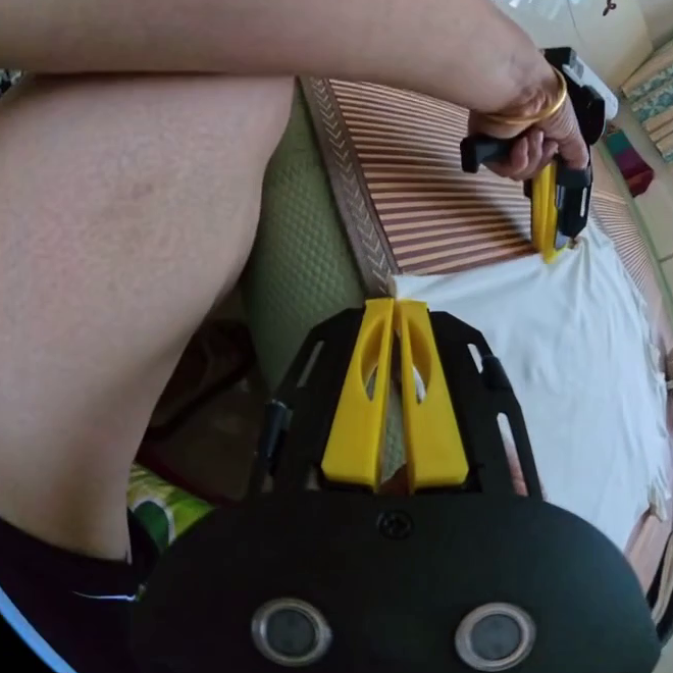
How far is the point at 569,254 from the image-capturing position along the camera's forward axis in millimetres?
336

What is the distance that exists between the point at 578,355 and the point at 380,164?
351 millimetres

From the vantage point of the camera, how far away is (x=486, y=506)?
4.6cm

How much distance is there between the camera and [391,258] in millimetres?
232

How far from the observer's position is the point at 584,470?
249 millimetres

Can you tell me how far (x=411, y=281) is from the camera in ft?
0.72

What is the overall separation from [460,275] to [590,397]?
0.890ft

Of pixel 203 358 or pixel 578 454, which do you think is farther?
pixel 203 358

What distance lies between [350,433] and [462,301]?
0.689 feet

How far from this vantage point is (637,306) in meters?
0.45

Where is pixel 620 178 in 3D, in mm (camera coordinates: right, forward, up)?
(1581, 903, 879)

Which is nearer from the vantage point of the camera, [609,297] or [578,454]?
[578,454]

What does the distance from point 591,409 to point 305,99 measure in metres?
0.53

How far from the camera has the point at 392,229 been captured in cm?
23.9

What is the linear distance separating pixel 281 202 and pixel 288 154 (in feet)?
0.17

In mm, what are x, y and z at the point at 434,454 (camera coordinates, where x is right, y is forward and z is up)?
(22, 62, -29)

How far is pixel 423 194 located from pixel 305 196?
0.13 meters

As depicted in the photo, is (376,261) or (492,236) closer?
(376,261)

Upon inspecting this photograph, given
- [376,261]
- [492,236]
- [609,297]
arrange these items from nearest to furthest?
[376,261] → [492,236] → [609,297]

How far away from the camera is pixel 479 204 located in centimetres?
29.8

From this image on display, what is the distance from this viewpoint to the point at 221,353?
0.53m

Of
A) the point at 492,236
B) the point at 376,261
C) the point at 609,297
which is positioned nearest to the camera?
the point at 376,261

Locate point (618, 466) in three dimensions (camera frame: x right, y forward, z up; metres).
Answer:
(0.415, 0.272, -0.224)
